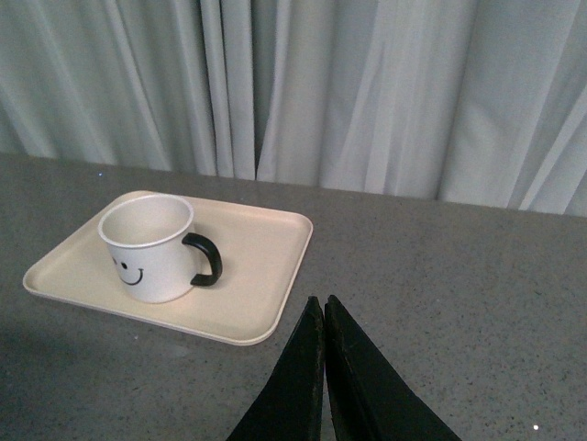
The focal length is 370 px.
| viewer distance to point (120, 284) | 41.8 centimeters. |
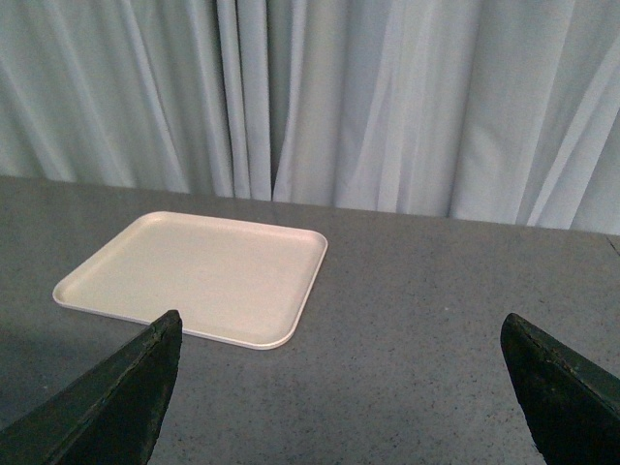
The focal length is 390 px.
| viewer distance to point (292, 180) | 65.8 centimeters. |
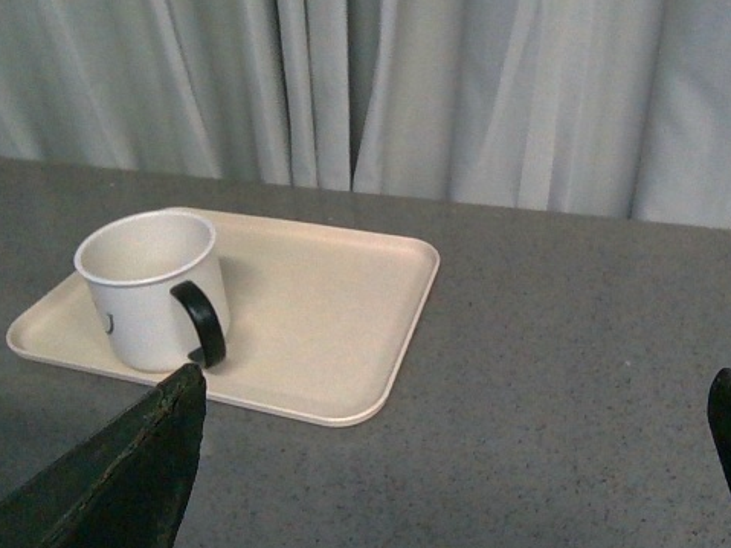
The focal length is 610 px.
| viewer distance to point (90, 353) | 47.8 centimeters. |
